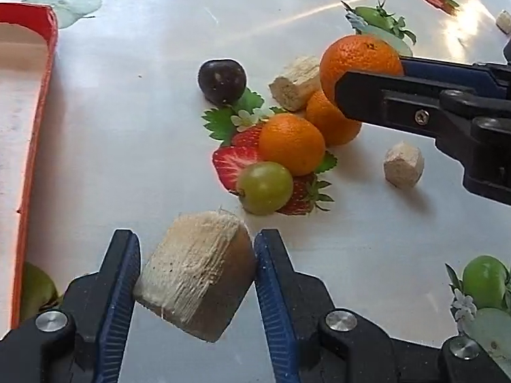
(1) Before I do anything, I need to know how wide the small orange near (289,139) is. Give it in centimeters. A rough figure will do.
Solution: 4 cm.
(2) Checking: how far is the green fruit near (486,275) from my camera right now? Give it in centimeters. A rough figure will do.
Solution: 20 cm.
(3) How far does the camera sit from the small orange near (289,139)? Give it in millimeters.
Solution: 209 mm.
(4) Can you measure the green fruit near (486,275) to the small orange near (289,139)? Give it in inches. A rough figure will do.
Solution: 6 in.
